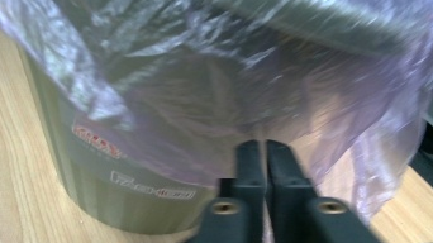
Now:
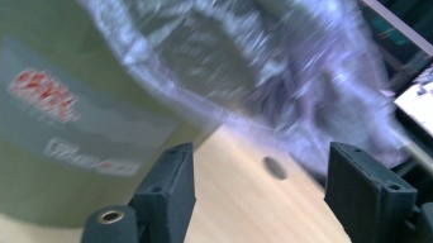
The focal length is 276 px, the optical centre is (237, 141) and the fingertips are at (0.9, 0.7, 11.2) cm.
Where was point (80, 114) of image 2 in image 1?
[126, 153]
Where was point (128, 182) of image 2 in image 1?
[189, 203]
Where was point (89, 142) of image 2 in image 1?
[140, 175]
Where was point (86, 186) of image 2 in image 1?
[153, 205]
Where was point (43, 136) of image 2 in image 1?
[105, 167]
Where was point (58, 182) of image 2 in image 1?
[128, 202]
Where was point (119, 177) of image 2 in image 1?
[179, 200]
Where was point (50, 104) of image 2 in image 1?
[102, 144]
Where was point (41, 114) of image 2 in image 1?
[99, 151]
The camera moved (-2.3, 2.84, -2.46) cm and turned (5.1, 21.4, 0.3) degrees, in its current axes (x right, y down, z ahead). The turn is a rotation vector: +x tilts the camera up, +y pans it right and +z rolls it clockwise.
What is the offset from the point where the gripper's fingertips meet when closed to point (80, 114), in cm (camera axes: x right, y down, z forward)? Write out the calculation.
In image 1: (126, 153)
Lens distortion: small
With the camera's turn undone = (126, 153) rotated by (-5.1, -21.4, -0.3) degrees = (-25, 186)
Parallax in x = -25 - 80 = -105 px
Pixels from centre = -25 - 237 = -262 px
Depth = (focal length * move right - pixels from centre * move ahead) / parallax = (276 * (-2.3) - (-262) * (-2.46)) / (-105) = (-634.8 - 644.52) / (-105) = -1279.32 / (-105) = 12.2 cm
Right of the camera = (x - centre x) * depth / focal length = (80 - 237) * 12.2 / 276 = -6.9 cm
Down from the camera = (y - centre y) * depth / focal length = (114 - 141) * 12.2 / 276 = -1.2 cm
Offset = (right, down, depth) - fingertips = (-6.9, -1.2, 12.2) - (0.9, 0.7, 11.2) = (-7.8, -1.9, 1.0) cm
Is that point where the fingertips would close? no
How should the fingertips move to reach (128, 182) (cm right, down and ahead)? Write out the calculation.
In image 1: (189, 203)
Lens distortion: small
With the camera's turn undone = (189, 203) rotated by (-5.1, -21.4, -0.3) degrees = (67, 242)
Parallax in x = 67 - 128 = -61 px
Pixels from centre = 67 - 237 = -170 px
Depth = (focal length * move right - pixels from centre * move ahead) / parallax = (276 * (-2.3) - (-170) * (-2.46)) / (-61) = (-634.8 - 418.2) / (-61) = -1053 / (-61) = 17.3 cm
Right of the camera = (x - centre x) * depth / focal length = (128 - 237) * 17.3 / 276 = -6.8 cm
Down from the camera = (y - centre y) * depth / focal length = (182 - 141) * 17.3 / 276 = 2.6 cm
Offset = (right, down, depth) - fingertips = (-6.8, 2.6, 17.3) - (0.9, 0.7, 11.2) = (-7.7, 1.9, 6.1) cm
Is that point where the fingertips would close? no
